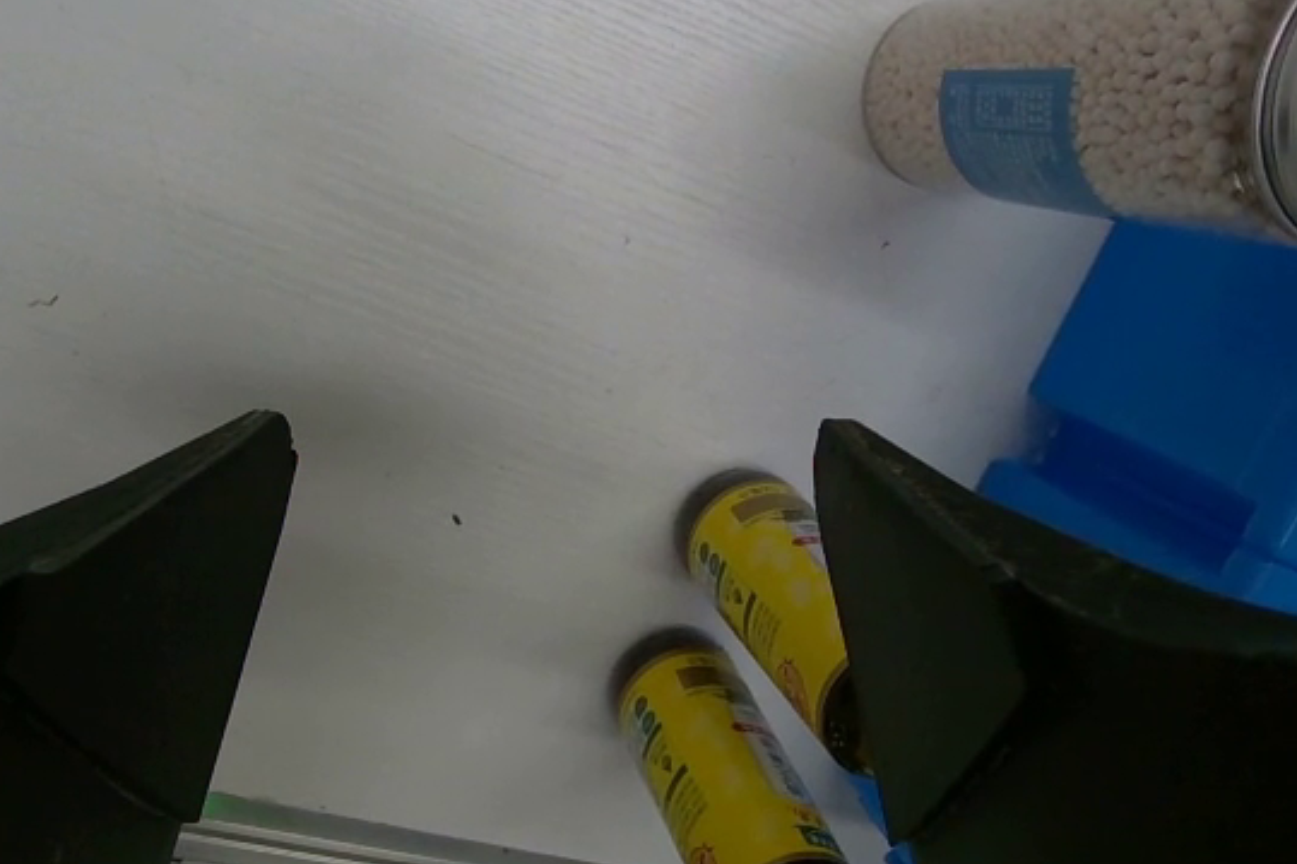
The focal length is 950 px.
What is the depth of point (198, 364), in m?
0.267
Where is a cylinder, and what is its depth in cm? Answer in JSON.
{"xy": [747, 826], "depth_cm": 23.8}
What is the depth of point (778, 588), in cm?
25.0
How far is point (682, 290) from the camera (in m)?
0.293
